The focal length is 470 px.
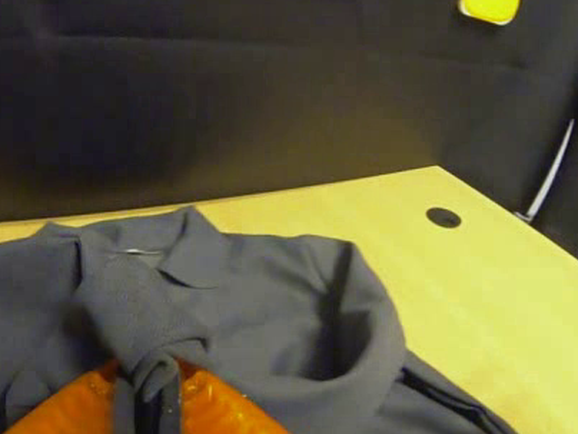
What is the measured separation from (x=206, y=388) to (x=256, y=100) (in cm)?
38.8

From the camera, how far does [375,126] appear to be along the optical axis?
0.57 meters

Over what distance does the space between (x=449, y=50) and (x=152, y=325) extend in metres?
0.54

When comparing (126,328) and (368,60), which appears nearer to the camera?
(126,328)

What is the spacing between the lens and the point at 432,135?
652 millimetres

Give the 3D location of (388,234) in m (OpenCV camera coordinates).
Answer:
(0.127, 0.026, 0.570)

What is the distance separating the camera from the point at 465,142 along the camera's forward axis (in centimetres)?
70.8

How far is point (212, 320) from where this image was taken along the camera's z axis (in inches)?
15.24

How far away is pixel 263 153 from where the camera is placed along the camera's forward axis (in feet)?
1.73

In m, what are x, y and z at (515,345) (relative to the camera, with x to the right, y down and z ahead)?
(0.254, 0.158, 0.434)

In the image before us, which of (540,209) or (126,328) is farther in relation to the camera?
(540,209)

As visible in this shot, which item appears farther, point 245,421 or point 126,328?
point 126,328

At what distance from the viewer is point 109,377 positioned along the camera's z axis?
120mm

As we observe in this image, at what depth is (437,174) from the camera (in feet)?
2.42

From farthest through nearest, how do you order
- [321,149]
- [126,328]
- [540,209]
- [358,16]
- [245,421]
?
1. [540,209]
2. [321,149]
3. [358,16]
4. [126,328]
5. [245,421]

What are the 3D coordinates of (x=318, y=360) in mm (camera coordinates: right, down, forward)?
(30, 130, 357)

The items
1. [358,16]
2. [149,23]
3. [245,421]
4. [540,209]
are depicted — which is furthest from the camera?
[540,209]

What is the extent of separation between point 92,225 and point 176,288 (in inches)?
5.15

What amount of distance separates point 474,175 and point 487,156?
0.152 feet

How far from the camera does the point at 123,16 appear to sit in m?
0.32

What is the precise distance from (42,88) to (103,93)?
5.7 centimetres

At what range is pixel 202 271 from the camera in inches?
17.32

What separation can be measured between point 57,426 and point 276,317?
1.046 feet
